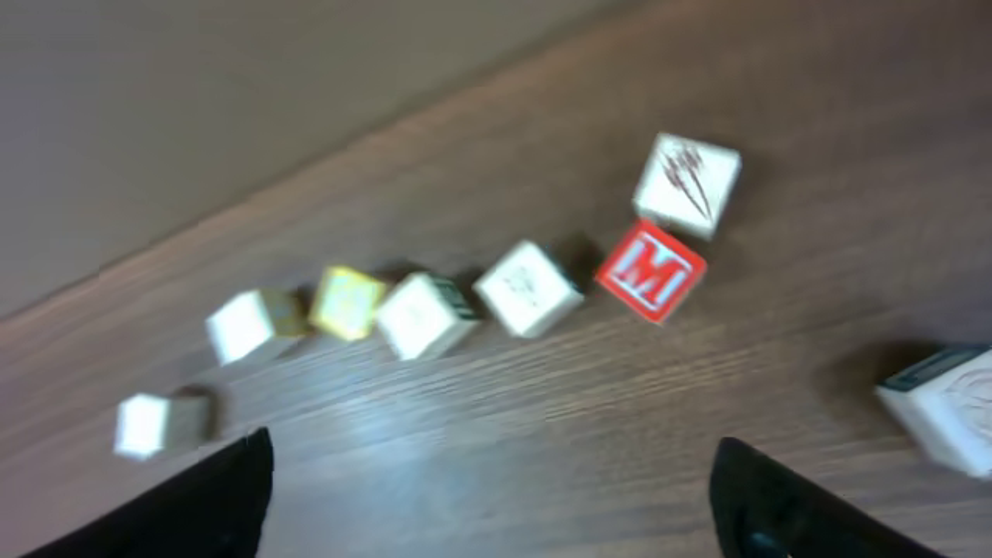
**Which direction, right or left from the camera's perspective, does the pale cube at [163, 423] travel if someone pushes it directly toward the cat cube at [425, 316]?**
Right

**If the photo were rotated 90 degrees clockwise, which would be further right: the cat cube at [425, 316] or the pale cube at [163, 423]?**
The cat cube

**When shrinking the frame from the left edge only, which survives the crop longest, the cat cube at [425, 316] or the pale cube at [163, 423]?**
The cat cube

